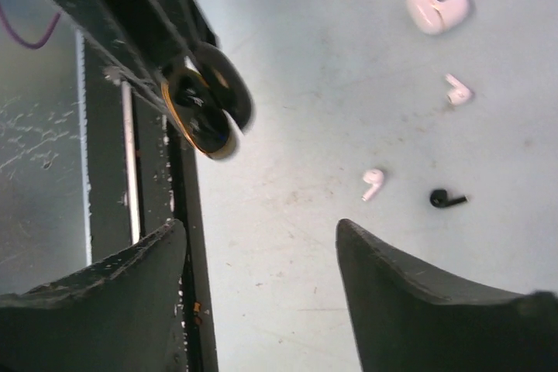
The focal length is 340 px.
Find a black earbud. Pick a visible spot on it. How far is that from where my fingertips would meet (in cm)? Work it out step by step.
Where the fingertips would meet: at (259, 226), depth ≈ 14.9 cm
Black earbud: at (439, 199), depth ≈ 29.9 cm
Forward = object depth - fingertip depth = 29.9 - 14.9 = 15.0 cm
Right of the fingertips ≈ 16.2 cm
Down from the fingertips ≈ -0.6 cm
Distance = √(forward² + right² + down²) = √(15.0² + 16.2² + (-0.6)²) = 22.1 cm
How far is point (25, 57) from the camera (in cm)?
49.1
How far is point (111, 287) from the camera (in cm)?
8.0
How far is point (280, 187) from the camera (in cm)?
35.2
